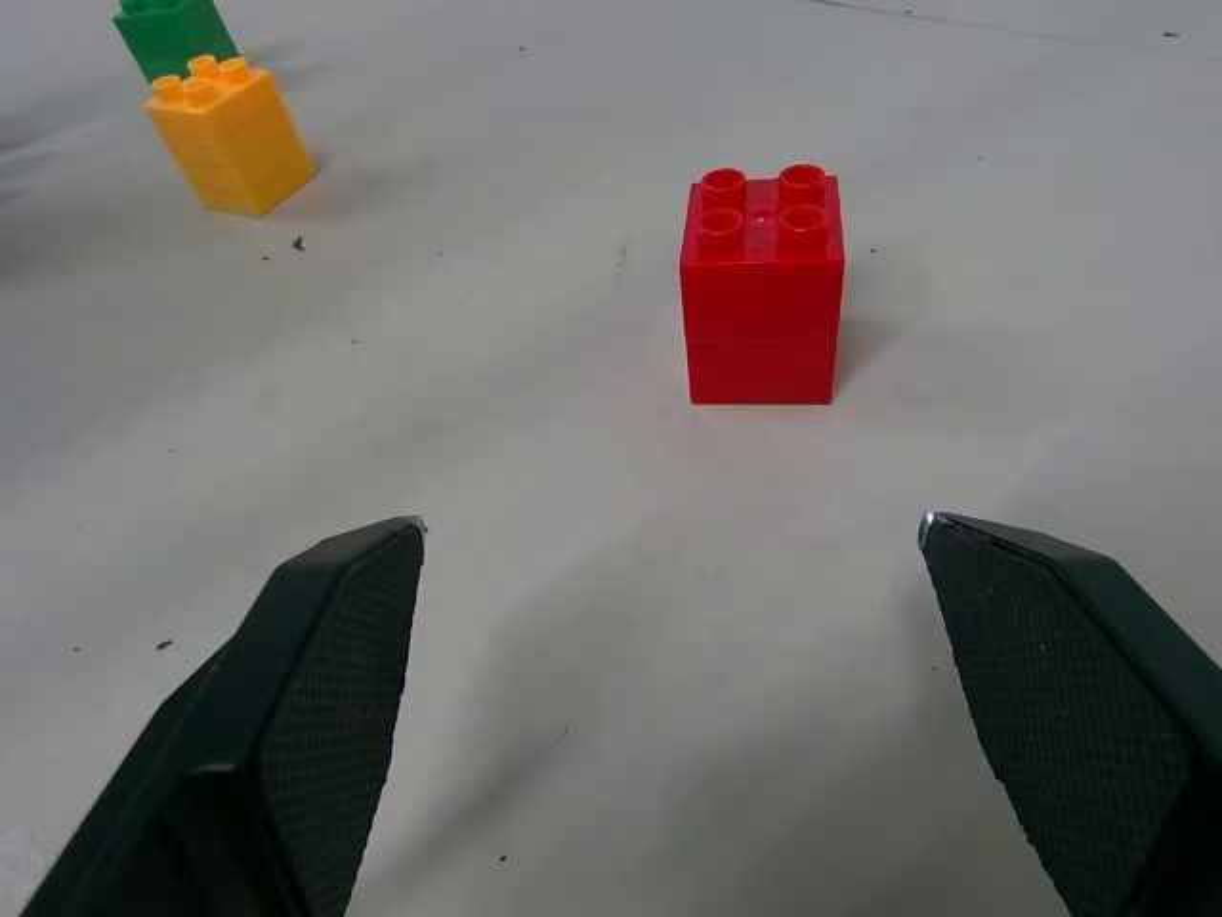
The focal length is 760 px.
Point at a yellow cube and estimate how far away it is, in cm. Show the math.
Location: (222, 123)
Opposite edges: (179, 163), (285, 107)
Size in the image = sqrt((285 - 179)^2 + (163 - 107)^2) = 120 px
True size ≈ 3.9 cm
Depth = focal length * true size / size in the image = 760 * 3.9 / 120 = 24.7 cm
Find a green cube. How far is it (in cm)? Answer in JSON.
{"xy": [167, 33], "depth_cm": 30.5}
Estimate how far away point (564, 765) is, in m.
0.113
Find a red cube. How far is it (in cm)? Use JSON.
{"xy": [760, 266], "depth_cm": 13.6}
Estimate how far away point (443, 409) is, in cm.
16.8
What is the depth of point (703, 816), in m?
0.106
